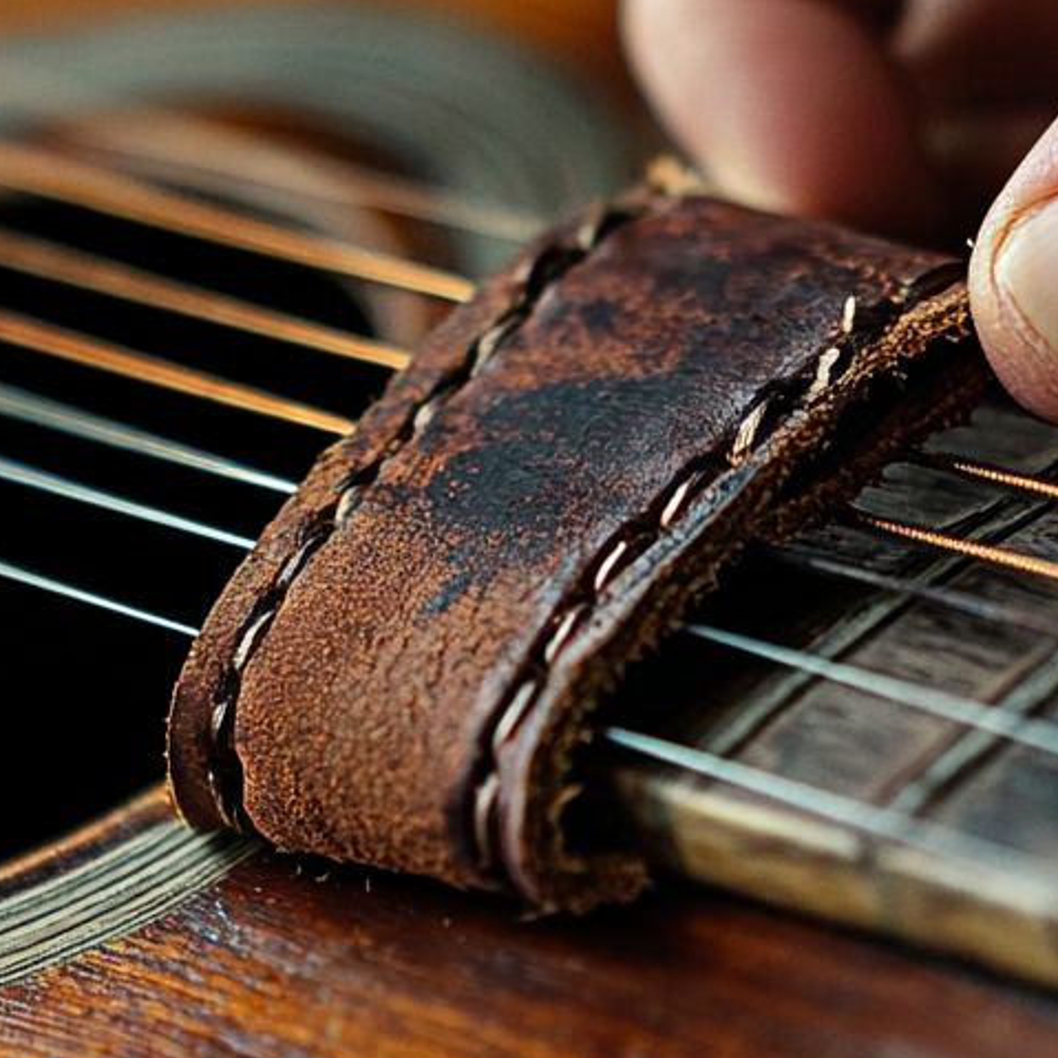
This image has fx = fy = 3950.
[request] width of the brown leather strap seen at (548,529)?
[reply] 31 millimetres
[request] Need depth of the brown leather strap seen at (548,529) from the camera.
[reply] 328 millimetres
